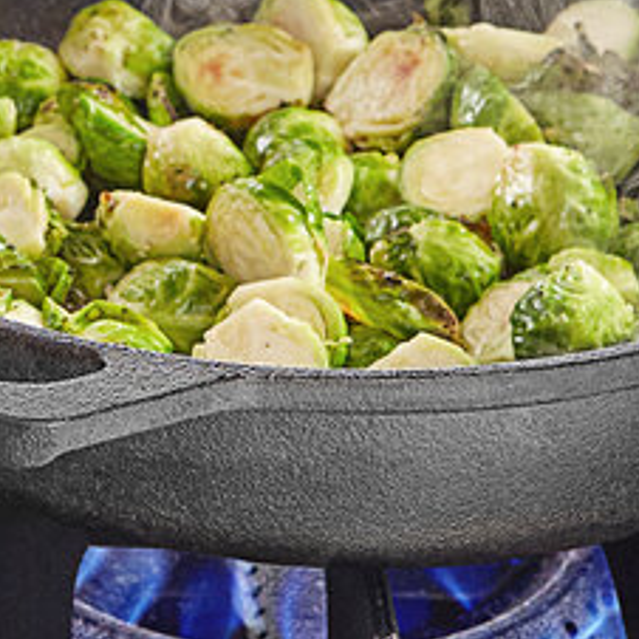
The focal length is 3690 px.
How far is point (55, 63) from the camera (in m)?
1.016
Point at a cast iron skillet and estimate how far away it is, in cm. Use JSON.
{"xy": [122, 411], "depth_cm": 75.6}
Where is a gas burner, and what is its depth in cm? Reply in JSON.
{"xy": [298, 609], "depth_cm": 90.7}
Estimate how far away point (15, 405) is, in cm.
75.5
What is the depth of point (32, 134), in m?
0.975
